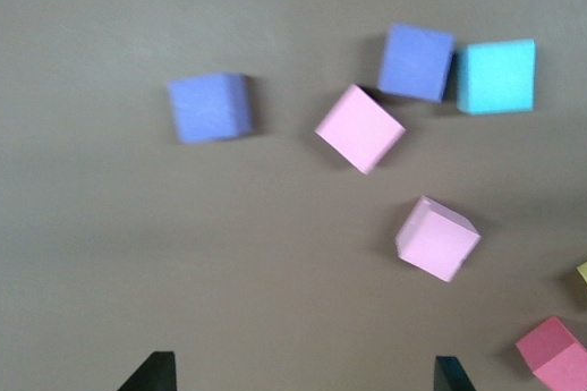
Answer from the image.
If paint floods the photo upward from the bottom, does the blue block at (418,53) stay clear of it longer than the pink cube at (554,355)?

yes

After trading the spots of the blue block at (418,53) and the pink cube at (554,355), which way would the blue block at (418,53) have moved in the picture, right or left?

right

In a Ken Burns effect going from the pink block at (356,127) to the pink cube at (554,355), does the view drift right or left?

right

